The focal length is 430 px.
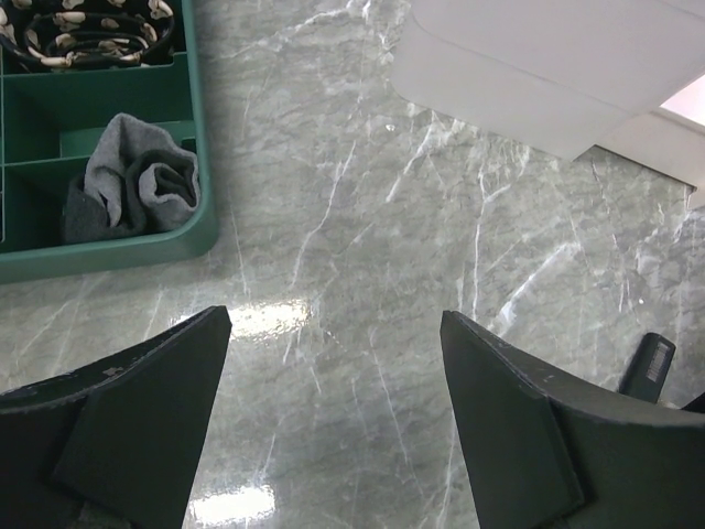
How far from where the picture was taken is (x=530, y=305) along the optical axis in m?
0.346

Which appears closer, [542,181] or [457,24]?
[457,24]

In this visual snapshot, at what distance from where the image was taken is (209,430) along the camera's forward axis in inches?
11.69

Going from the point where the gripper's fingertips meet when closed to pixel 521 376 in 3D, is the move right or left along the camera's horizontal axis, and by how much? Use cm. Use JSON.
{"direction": "right", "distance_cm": 4.1}

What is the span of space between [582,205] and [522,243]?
69mm

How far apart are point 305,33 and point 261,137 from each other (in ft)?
0.354

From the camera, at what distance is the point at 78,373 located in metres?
0.088

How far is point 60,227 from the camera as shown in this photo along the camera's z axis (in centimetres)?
30.3

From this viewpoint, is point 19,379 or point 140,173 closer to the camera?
point 140,173

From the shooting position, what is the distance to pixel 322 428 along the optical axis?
306mm

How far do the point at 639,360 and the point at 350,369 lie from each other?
9.00 inches

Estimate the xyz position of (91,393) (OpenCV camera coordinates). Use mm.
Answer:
(-45, 22, 74)

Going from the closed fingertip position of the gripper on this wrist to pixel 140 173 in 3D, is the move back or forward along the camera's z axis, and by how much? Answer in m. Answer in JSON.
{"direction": "forward", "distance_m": 0.106}

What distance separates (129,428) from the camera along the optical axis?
3.30 inches

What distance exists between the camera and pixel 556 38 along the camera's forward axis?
0.879ft

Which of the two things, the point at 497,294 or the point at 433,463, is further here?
the point at 497,294

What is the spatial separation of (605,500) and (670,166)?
41.5 cm

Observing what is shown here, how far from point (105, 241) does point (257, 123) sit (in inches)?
6.57

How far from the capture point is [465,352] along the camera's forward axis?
0.120 metres

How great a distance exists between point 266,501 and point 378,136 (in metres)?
0.291

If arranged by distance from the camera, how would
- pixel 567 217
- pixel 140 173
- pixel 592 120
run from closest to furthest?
pixel 140 173 → pixel 592 120 → pixel 567 217

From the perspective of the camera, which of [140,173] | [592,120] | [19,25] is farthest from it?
[592,120]

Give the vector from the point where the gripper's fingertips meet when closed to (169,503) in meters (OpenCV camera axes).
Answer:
(-0.038, 0.039, -0.046)

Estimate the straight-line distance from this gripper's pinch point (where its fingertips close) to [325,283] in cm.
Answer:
18.1

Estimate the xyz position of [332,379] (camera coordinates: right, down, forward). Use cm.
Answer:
(-1.4, 8.2, 31.5)

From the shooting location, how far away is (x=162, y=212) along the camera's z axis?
0.817ft

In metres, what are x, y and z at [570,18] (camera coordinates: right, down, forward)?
(0.130, -0.148, 0.253)
